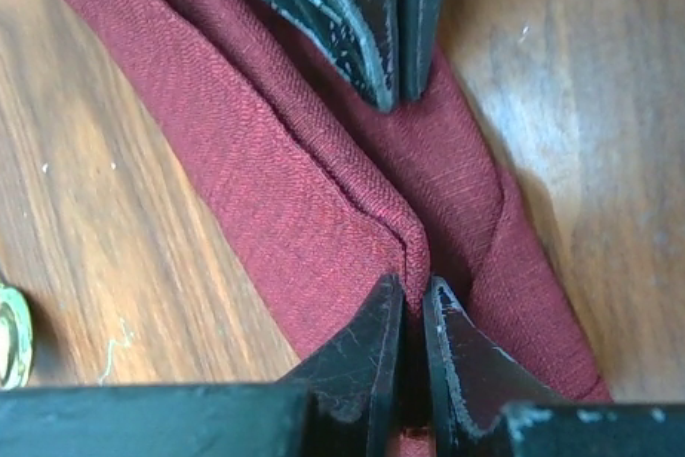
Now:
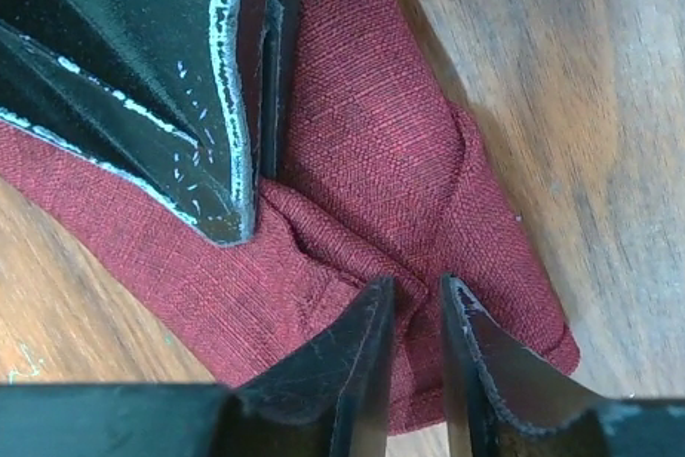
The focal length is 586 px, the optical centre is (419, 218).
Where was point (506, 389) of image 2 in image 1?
on the gripper
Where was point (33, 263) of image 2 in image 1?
[137, 254]
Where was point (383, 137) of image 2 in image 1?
moved
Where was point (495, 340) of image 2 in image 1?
on the gripper
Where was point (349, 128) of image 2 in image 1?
moved
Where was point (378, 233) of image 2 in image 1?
moved
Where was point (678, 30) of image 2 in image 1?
[631, 106]
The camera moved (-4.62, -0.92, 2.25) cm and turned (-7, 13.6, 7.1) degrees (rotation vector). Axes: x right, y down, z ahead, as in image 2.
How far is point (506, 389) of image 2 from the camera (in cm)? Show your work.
Same point in image 1: it moves with the camera, so can't triangulate
Depth by eye: about 7.8 cm
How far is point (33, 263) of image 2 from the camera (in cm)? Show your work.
Same point in image 1: (137, 254)
Lens distortion: small
Without the rotation = (137, 254) rotated by (7, -13.6, -7.1) degrees = (-55, 232)
Disparity in x = -55 - 33 = -88 px
Pixels from centre = -55 - 419 = -474 px
Depth = (focal length * move right - pixels from centre * move ahead) / disparity = (586 * (-4.62) - (-474) * 2.25) / (-88) = (-2707.32 - (-1066.5)) / (-88) = -1640.82 / (-88) = 18.6 cm
